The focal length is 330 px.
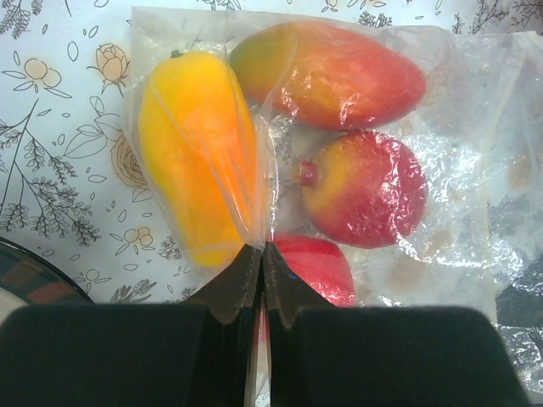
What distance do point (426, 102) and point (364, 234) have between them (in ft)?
0.390

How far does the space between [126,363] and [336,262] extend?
175mm

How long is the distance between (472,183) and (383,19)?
15.7 cm

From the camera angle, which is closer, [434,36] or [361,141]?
[361,141]

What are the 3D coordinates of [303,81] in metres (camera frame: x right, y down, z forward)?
(0.020, -0.065, 0.173)

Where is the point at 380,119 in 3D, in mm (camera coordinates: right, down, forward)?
(66, -50, 189)

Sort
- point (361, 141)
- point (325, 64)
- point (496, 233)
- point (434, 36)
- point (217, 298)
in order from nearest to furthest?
1. point (217, 298)
2. point (325, 64)
3. point (361, 141)
4. point (434, 36)
5. point (496, 233)

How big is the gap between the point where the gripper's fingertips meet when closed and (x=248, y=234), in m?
0.022

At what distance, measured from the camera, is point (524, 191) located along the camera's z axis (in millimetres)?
310

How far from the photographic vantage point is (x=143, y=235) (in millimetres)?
220

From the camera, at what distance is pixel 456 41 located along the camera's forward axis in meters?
0.243

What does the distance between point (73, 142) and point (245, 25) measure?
123 millimetres

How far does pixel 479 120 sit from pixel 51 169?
312 millimetres

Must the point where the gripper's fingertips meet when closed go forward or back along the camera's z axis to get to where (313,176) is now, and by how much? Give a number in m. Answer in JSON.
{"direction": "forward", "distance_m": 0.051}

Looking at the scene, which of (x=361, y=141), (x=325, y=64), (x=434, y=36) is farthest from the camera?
(x=434, y=36)

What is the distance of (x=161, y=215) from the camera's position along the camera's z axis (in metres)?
0.219

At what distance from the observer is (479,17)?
0.243m

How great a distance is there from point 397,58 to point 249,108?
0.287ft

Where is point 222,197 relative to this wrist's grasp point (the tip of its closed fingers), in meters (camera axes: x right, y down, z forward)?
(-0.019, -0.022, 0.016)

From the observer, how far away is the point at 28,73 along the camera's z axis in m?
0.176

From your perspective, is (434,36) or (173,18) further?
(434,36)

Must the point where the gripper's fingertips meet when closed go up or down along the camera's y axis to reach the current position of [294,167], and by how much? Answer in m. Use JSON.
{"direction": "up", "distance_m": 0.042}

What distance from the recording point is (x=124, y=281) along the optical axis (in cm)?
22.5

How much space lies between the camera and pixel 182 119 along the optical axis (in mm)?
156

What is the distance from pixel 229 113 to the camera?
0.531 ft

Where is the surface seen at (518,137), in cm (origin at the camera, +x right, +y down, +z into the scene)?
(22.1, -6.0, 28.5)

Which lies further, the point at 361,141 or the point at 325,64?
the point at 361,141
